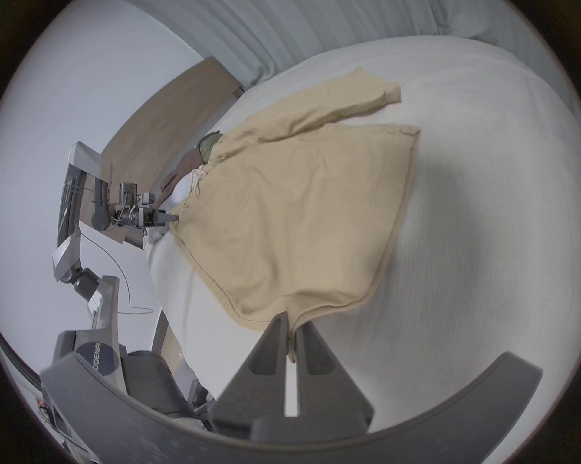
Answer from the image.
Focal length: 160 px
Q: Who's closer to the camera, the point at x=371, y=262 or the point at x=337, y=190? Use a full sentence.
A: Between the point at x=337, y=190 and the point at x=371, y=262, the nearer to the camera turns out to be the point at x=371, y=262.
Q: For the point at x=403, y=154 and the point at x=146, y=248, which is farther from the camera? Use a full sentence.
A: Checking the point at x=403, y=154 against the point at x=146, y=248, the farther from the camera turns out to be the point at x=146, y=248.
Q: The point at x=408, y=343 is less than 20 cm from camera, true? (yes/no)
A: yes
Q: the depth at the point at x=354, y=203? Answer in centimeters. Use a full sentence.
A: From the viewpoint of this photo, the point at x=354, y=203 is 12.2 cm away.
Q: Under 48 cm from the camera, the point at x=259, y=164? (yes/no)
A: yes
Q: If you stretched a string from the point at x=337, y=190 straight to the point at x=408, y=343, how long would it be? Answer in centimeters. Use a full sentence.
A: The direct distance between the point at x=337, y=190 and the point at x=408, y=343 works out to 12.8 cm.
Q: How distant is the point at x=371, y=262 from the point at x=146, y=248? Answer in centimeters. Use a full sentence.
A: The point at x=146, y=248 and the point at x=371, y=262 sit about 87.8 cm from each other.
